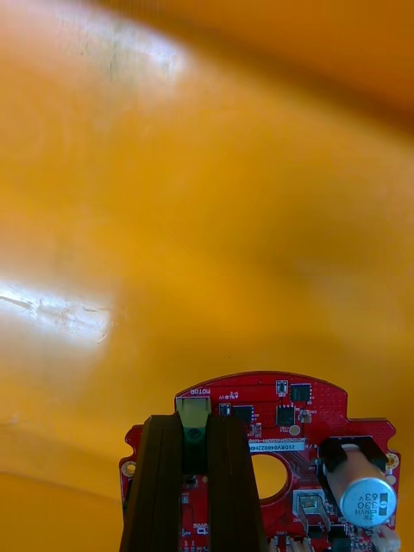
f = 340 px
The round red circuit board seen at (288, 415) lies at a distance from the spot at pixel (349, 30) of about 13.0 centimetres.
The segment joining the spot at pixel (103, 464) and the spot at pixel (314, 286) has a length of 16.9 centimetres.
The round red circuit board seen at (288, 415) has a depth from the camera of 11.6 centimetres.
